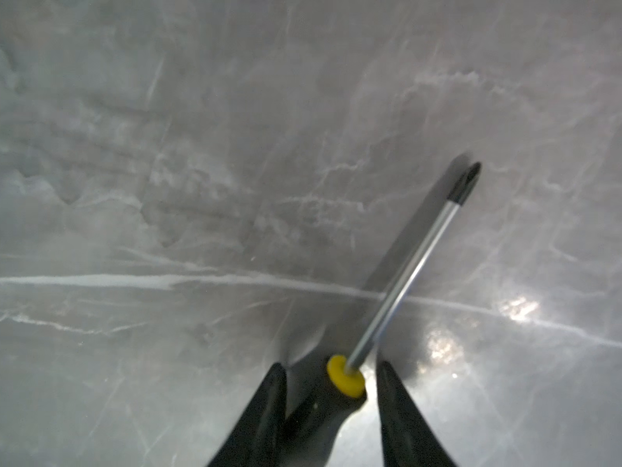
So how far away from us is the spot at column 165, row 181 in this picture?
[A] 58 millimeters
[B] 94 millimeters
B
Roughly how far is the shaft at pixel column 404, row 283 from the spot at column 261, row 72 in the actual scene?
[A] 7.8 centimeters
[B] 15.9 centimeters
A
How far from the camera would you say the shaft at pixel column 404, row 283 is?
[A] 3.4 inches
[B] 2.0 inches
A
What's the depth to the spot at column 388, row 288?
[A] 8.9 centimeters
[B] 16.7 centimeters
A
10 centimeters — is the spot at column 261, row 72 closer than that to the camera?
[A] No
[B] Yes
B
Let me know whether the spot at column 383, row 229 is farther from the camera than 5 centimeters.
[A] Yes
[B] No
A
